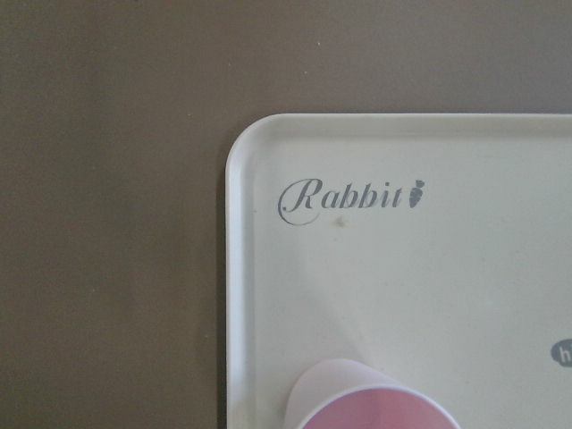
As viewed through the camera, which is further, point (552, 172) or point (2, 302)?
point (552, 172)

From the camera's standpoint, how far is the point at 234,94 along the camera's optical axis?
0.820ft

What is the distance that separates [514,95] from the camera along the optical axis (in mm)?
261

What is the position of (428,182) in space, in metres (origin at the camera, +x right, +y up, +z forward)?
(0.086, 0.021, 0.250)

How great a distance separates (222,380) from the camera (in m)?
0.234

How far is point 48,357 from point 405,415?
0.202 metres

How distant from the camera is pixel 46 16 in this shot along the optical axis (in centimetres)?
24.7

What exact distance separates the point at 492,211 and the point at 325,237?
4.06 inches

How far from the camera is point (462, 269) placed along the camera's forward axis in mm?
247

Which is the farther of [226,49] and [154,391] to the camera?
[226,49]

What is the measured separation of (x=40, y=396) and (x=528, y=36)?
1.191 feet

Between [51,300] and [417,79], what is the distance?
0.828 ft

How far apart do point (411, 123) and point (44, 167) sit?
0.216 metres

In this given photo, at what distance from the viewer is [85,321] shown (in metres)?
0.233

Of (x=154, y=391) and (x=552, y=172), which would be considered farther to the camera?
(x=552, y=172)

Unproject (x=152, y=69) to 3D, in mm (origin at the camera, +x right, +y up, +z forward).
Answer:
(-80, 88, 248)

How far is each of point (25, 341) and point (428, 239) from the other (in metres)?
0.236

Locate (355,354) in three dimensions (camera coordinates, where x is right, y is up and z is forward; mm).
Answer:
(39, -79, 239)

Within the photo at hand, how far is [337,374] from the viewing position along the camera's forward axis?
22.5 centimetres

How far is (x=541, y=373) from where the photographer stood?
9.59 inches

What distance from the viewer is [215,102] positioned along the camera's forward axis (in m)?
0.249
